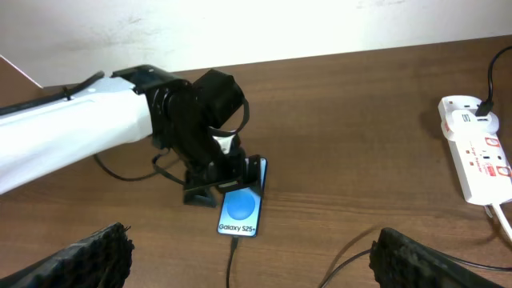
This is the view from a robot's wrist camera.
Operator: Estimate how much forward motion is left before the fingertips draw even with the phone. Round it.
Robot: 0.30 m.
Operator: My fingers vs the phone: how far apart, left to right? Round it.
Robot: 0.03 m left.
